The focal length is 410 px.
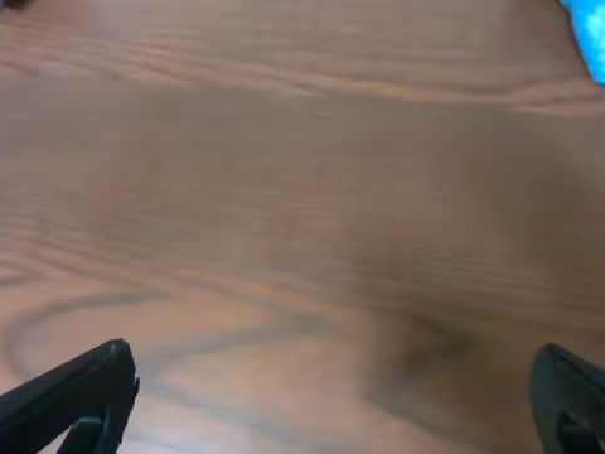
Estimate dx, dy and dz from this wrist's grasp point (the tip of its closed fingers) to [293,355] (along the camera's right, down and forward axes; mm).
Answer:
(-11, 39, 142)

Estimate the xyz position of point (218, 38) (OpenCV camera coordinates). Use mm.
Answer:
(-75, -171, 374)

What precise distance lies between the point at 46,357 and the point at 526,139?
0.347m

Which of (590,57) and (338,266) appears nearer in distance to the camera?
(338,266)

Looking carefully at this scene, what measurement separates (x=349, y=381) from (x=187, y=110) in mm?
244

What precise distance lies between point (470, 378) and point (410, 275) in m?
0.067

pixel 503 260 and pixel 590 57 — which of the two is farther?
pixel 590 57

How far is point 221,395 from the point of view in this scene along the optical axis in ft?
0.764

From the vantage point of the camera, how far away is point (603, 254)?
0.236 metres

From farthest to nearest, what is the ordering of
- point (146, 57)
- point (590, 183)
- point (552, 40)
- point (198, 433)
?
point (146, 57), point (552, 40), point (590, 183), point (198, 433)

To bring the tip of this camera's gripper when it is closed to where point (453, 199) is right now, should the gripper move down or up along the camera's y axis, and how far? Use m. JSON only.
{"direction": "up", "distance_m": 0.053}

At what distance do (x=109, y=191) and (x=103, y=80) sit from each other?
0.122 metres

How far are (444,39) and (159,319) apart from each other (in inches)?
12.13

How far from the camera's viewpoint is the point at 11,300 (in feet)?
0.917

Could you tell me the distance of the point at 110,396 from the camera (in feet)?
0.292

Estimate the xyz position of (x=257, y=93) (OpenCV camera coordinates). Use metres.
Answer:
(-0.036, -0.108, 0.335)

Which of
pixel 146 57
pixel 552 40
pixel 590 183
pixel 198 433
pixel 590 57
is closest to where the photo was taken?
pixel 198 433

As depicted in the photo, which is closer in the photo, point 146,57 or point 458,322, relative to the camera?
point 458,322

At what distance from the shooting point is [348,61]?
13.32 inches

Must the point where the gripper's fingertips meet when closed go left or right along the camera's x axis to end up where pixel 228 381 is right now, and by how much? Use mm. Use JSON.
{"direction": "left", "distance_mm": 47}

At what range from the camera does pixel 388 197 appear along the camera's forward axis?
275 millimetres

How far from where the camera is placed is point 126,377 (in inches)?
3.77

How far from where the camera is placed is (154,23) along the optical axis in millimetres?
396

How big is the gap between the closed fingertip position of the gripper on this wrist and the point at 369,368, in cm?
14.4

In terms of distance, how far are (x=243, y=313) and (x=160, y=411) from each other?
7.0cm

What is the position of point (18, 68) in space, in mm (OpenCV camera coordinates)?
(-262, -146, 391)

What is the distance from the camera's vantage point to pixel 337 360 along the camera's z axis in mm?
232
